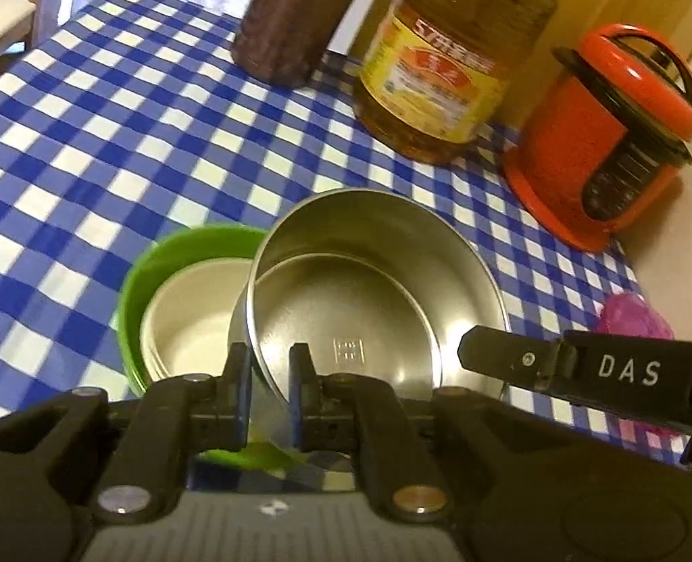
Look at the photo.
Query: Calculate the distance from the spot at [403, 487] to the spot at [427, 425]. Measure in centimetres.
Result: 3.4 cm
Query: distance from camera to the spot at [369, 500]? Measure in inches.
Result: 2.6 in
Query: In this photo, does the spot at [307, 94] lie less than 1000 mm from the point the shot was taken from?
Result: yes
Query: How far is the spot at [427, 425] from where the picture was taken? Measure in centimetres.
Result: 10.1 cm
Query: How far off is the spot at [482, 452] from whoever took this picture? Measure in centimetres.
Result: 7.8 cm
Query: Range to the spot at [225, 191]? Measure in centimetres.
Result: 42.5 cm
